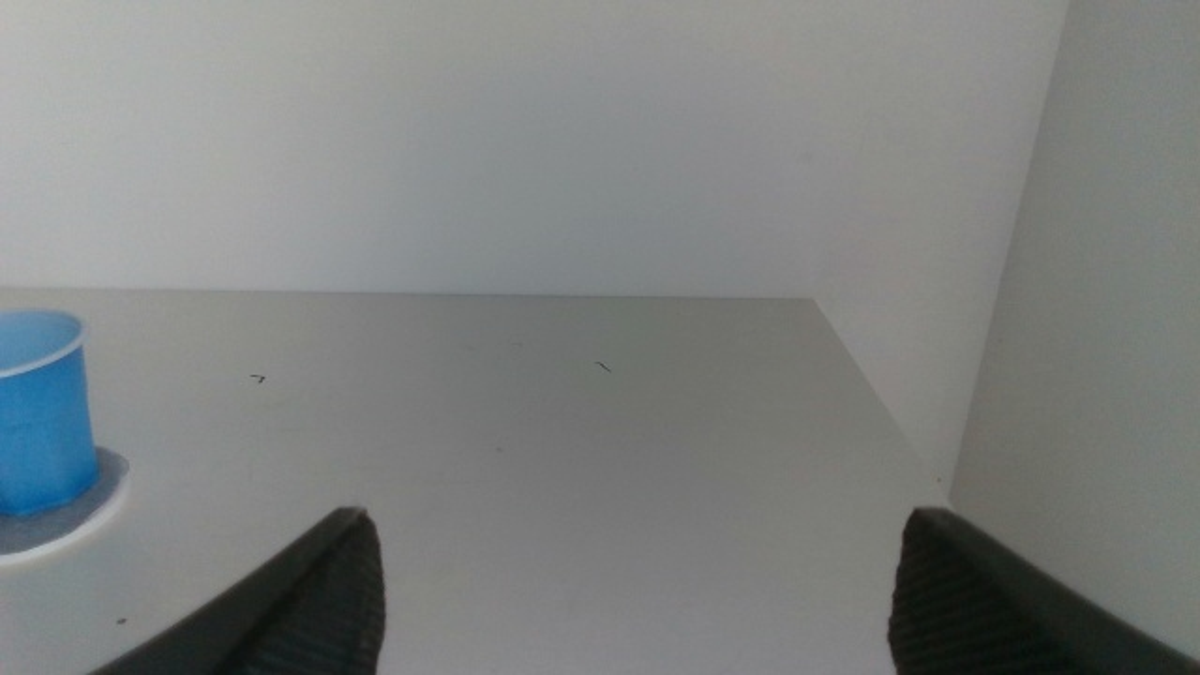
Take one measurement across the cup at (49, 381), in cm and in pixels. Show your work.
Physical size ~ 9.2 cm
Opposite edges: (49, 310), (49, 507)
Size in the image = 507 - 310 = 197 px
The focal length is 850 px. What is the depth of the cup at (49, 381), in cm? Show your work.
Depth = focal length * physical size / size in the image = 850 * 9.2 / 197 = 39.7 cm
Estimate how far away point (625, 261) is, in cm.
65.9
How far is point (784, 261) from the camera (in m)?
0.66
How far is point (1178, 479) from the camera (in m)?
0.48
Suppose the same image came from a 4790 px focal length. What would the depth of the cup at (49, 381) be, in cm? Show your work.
Depth = focal length * physical size / size in the image = 4790 * 9.2 / 197 = 223.7 cm
